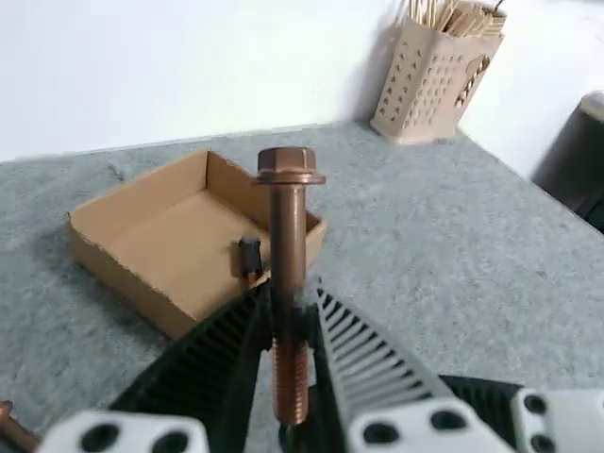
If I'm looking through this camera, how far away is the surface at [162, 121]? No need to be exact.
48 centimetres
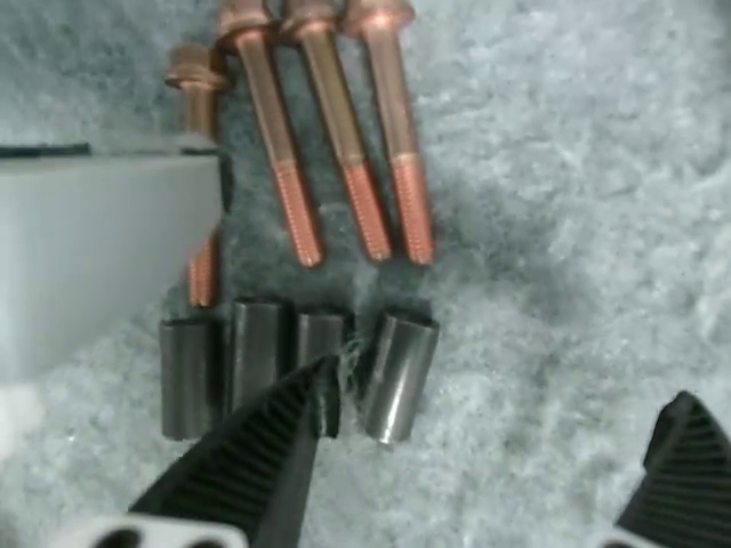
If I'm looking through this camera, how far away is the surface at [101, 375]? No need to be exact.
17 centimetres
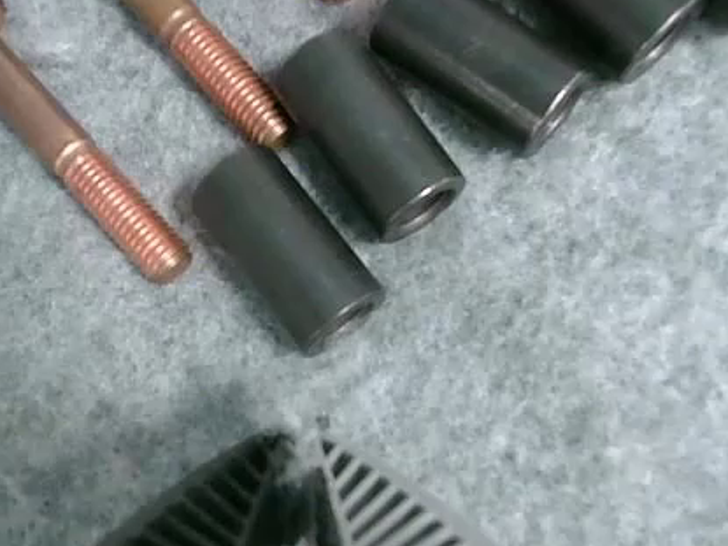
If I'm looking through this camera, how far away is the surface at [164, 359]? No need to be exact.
14 centimetres
